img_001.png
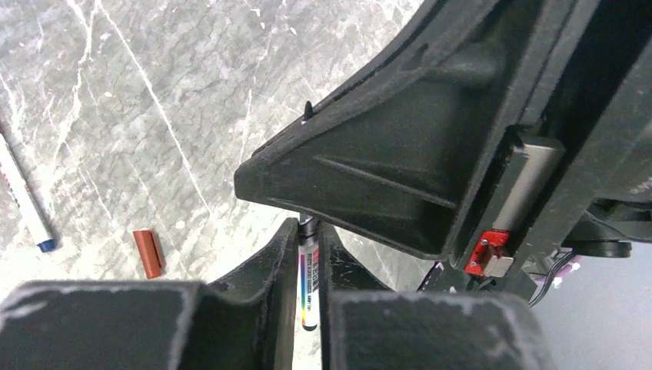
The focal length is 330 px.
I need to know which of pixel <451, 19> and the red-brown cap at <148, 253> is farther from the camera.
the red-brown cap at <148, 253>

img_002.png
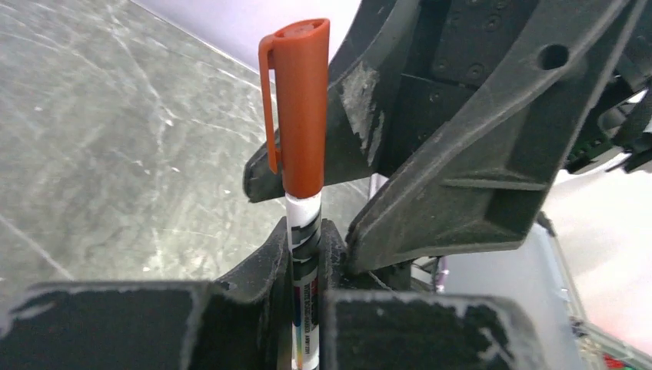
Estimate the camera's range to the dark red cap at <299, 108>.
7.6 cm

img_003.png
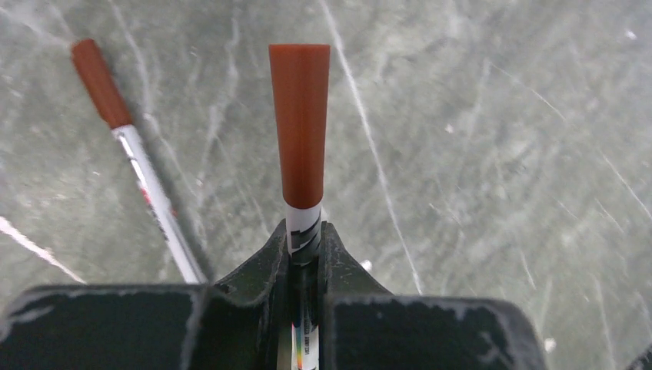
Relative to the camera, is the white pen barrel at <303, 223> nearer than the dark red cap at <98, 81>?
yes

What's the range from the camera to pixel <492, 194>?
21.3 cm

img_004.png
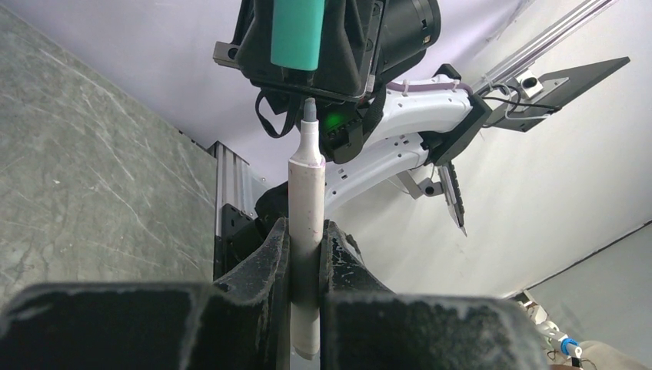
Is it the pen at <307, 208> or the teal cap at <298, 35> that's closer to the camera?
the teal cap

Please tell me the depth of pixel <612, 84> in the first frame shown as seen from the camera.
6.6 cm

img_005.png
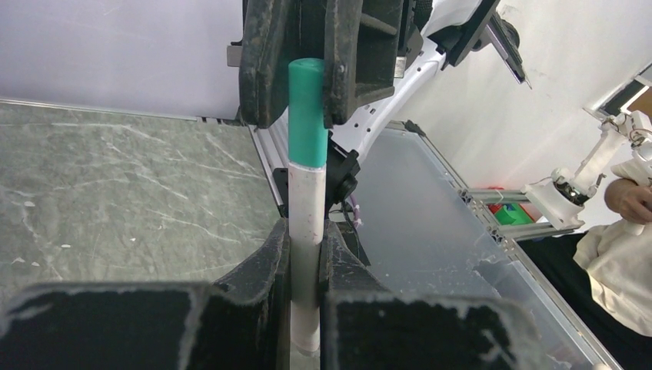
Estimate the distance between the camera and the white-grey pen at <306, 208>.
10.7 cm

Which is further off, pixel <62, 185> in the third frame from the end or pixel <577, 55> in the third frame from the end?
pixel <577, 55> in the third frame from the end

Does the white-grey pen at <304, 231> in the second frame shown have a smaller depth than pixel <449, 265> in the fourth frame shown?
yes

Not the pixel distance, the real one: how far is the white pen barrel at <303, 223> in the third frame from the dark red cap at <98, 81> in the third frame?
13.5 cm

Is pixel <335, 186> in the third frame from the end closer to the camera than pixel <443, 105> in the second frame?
no

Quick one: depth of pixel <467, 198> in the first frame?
9.5 cm

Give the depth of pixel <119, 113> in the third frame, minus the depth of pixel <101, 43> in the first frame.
-13.3 cm

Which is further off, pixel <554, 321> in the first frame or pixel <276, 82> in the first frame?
pixel <554, 321> in the first frame

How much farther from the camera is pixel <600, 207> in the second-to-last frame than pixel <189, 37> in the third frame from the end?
154.0 cm

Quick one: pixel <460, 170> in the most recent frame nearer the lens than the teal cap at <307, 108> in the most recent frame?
no

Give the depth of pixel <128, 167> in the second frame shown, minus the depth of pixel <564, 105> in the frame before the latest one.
-23.8 cm

